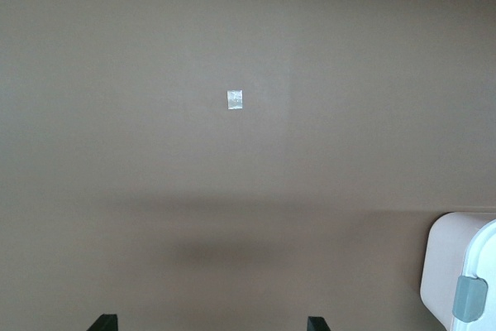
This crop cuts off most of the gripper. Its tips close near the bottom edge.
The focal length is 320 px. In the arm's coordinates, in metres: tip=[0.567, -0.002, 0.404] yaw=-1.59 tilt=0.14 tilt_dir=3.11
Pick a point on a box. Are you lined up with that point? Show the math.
Box: at (467, 290)
Going straight down, the gripper lands at: (228, 185)
Error right in the picture: about 0.336 m
Error up in the picture: about -0.131 m
Picture right, in the arm's axes = (cos(yaw), sin(yaw)) = (cos(-1.59), sin(-1.59)) = (-0.019, -1.000)
Picture up, in the arm's axes = (-sin(yaw), cos(yaw)) = (1.000, -0.019)
Move = error right * picture right + error up * picture up = 0.336 * (-0.019, -1.000) + (-0.131) * (1.000, -0.019) = (-0.137, -0.334) m
Goal = tip + move = (0.567, -0.002) + (-0.137, -0.334) = (0.430, -0.336) m
Distance to move = sqrt((-0.137)^2 + (-0.334)^2) = 0.361 m
Lined up (within 0.02 m)? 0.361 >= 0.02, so no
